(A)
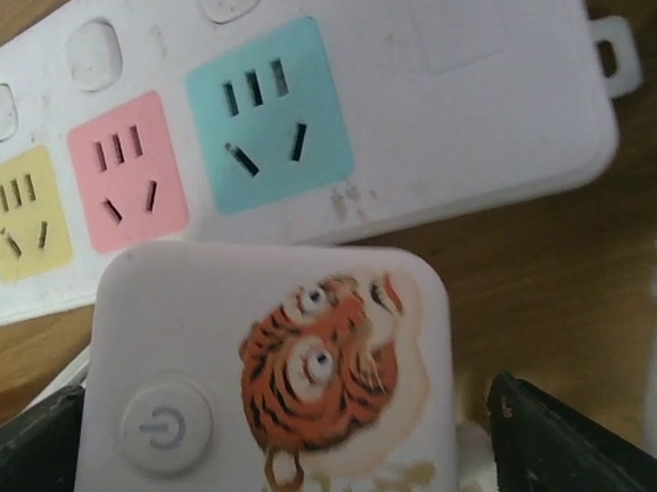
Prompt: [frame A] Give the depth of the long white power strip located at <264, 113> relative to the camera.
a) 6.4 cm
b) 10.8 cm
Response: b

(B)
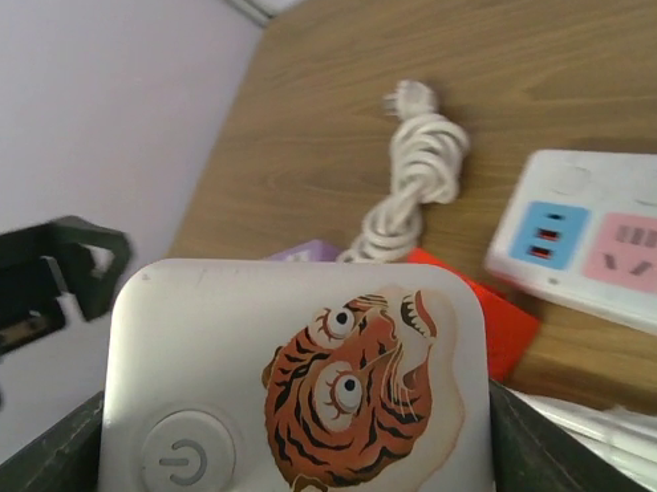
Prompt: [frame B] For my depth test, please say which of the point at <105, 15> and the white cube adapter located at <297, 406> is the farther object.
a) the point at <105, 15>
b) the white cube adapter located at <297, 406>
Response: a

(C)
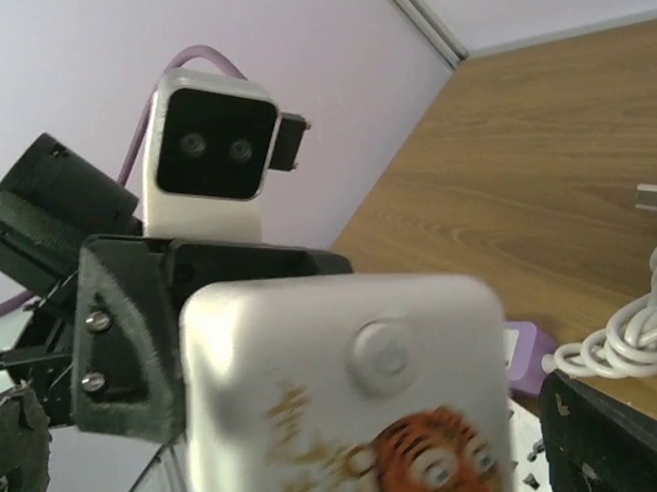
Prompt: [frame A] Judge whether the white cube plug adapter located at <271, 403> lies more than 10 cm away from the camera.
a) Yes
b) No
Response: b

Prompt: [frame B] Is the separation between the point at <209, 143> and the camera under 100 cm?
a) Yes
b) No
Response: a

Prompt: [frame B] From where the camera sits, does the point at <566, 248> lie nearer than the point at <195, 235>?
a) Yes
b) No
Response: a

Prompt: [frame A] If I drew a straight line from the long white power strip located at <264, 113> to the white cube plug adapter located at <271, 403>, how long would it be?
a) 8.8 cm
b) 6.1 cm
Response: b

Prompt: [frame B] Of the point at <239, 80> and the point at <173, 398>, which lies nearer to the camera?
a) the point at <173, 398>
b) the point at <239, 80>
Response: a

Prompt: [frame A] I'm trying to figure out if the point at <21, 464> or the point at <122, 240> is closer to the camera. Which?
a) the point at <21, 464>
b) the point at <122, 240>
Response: a

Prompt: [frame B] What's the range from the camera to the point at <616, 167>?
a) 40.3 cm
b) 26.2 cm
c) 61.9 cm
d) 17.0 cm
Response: b

